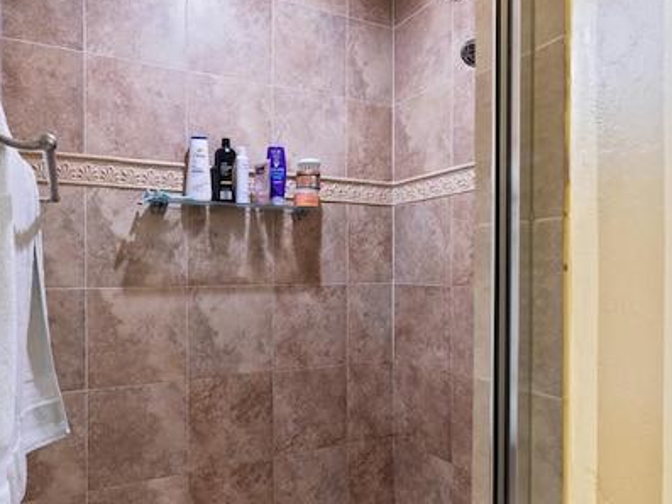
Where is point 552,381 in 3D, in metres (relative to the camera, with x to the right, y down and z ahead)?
(0.22, 0.14, 0.50)

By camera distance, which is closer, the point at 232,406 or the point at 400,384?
the point at 232,406

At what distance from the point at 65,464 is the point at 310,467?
854 millimetres

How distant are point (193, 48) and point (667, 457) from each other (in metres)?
1.60

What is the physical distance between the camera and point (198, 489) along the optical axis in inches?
57.6

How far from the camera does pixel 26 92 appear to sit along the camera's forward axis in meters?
1.25

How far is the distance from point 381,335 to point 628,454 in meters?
1.35

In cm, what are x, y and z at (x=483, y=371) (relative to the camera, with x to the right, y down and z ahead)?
(20, 16, 64)

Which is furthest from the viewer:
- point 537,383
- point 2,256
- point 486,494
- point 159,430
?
point 159,430

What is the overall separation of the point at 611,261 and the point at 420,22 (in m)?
1.56

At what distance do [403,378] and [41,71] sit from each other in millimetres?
1656

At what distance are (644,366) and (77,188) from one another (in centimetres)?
141

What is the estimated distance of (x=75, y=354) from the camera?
129cm

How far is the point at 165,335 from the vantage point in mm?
1437

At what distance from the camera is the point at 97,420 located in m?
1.31

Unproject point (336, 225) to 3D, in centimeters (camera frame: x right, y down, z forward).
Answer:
(-1, -10, 179)

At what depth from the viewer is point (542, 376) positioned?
0.51 meters

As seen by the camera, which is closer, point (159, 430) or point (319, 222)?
point (159, 430)

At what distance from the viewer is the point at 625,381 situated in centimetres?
54

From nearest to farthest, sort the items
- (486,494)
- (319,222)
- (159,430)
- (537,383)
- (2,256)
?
(537,383) → (486,494) → (2,256) → (159,430) → (319,222)

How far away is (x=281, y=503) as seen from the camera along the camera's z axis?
1614 mm

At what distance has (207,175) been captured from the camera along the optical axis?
4.80 feet
